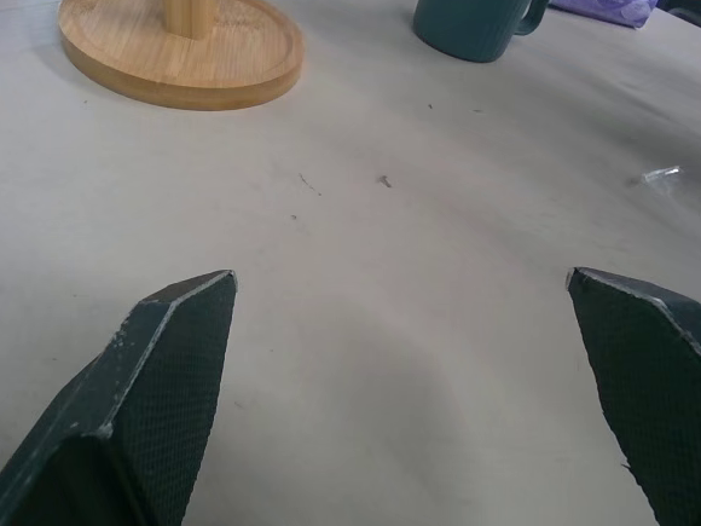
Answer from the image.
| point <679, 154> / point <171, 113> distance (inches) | 12.4 |
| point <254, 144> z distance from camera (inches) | 8.4 |
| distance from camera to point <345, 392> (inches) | 5.4 |
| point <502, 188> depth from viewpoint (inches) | 9.2 |
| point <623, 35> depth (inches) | 18.7 |
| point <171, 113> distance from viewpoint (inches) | 8.6 |
